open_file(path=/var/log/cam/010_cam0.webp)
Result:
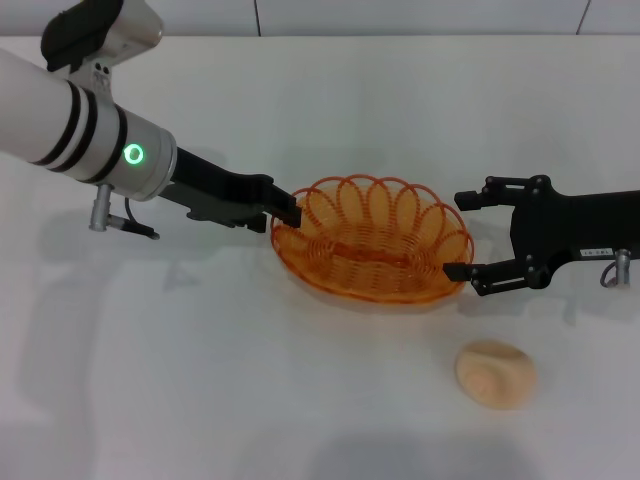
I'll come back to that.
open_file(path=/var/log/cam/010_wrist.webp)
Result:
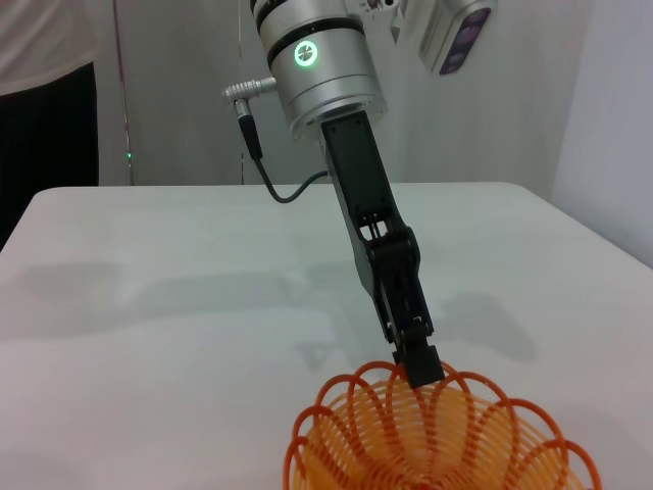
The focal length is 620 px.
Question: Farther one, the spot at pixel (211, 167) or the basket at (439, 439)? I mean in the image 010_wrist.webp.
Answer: That would be the spot at pixel (211, 167).

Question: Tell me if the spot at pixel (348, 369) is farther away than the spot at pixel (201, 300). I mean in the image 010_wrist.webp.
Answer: No

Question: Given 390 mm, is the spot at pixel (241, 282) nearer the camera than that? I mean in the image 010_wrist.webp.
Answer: No

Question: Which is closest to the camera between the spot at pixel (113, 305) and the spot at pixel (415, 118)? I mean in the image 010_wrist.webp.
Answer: Going with the spot at pixel (113, 305).

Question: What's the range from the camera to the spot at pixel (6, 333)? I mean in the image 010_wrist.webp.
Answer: It's about 452 mm away.

